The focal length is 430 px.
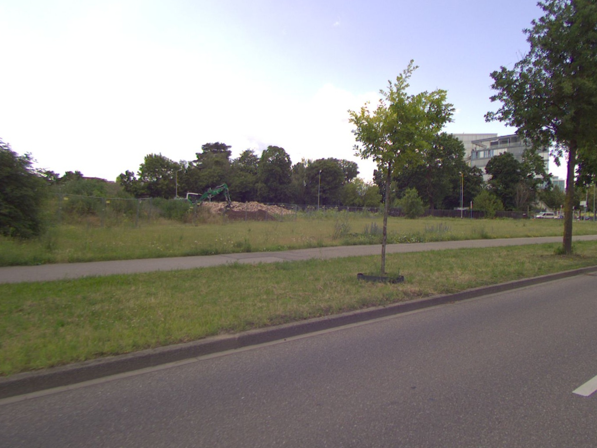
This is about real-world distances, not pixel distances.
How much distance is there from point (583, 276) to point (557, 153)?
24.7 ft

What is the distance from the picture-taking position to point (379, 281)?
8.53m

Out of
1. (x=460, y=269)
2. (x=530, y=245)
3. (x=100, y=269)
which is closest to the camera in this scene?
(x=100, y=269)

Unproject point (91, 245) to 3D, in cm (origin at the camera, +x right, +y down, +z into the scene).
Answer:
(-647, 65, 1373)

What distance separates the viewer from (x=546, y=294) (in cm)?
844

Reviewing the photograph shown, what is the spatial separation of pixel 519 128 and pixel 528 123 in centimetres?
49

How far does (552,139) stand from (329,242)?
876 centimetres

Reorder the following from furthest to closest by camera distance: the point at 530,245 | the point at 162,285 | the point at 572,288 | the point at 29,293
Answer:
the point at 530,245 > the point at 572,288 > the point at 162,285 > the point at 29,293

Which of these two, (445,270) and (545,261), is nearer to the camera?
(445,270)

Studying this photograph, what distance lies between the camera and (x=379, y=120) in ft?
29.3

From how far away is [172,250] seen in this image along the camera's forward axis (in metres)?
13.7

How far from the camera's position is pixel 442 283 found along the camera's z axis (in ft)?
27.8

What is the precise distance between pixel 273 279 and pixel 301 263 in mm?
2879

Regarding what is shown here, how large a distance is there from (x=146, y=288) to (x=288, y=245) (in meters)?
8.57

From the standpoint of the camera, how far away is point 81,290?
7.53m

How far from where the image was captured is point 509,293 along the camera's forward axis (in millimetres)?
8646

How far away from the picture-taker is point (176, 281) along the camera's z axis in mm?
8510

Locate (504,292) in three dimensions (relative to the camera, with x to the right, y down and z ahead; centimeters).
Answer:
(415, 133, 870)

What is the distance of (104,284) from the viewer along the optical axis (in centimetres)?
828

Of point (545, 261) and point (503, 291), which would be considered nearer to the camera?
point (503, 291)

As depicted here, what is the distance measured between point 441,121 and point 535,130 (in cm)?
809

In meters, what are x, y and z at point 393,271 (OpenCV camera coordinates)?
(2.22, 1.05, 10.11)

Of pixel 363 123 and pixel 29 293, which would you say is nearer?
pixel 29 293
